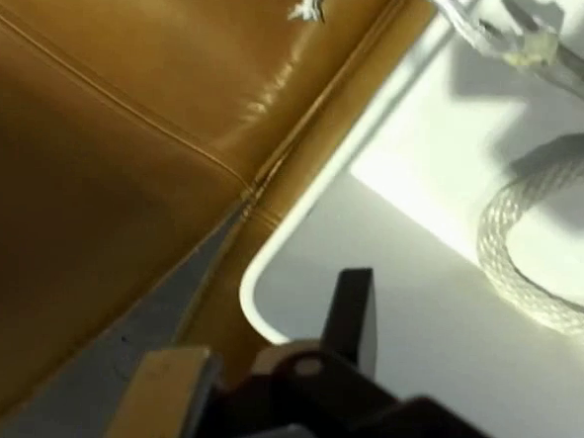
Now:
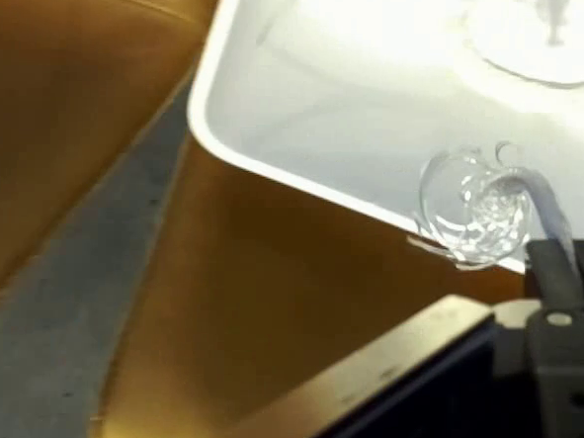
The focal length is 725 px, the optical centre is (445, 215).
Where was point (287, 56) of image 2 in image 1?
[329, 231]
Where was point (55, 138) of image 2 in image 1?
[71, 271]
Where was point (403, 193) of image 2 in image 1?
hidden
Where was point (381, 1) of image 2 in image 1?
[427, 193]
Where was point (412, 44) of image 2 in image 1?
[447, 240]
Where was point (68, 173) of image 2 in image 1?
[76, 313]
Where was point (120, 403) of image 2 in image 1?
out of view
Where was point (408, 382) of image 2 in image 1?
on the gripper
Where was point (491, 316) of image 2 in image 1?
on the gripper
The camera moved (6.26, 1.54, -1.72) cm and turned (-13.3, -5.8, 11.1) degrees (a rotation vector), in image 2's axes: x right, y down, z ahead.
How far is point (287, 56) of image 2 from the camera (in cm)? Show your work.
In image 1: (329, 231)
Lens distortion: small
With the camera's turn undone = (329, 231) rotated by (13.3, 5.8, -11.1) degrees = (391, 77)
Shift in x = 391 - 287 = 104 px
Pixels from centre = 391 - 445 = -54 px
Depth = (focal length × move right - pixels from centre × move ahead) / shift = (725 × 6.26 - (-54) × (-1.72)) / 104 = (4538.5 - 92.88) / 104 = 4445.62 / 104 = 42.7 cm
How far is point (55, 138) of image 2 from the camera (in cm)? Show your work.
In image 1: (71, 271)
Lens distortion: small
With the camera's turn undone = (71, 271) rotated by (13.3, 5.8, -11.1) degrees = (161, 165)
Shift in x = 161 - 55 = 106 px
Pixels from centre = 161 - 445 = -284 px
Depth = (focal length × move right - pixels from centre × move ahead) / shift = (725 × 6.26 - (-284) × (-1.72)) / 106 = (4538.5 - 488.48) / 106 = 4050.02 / 106 = 38.2 cm
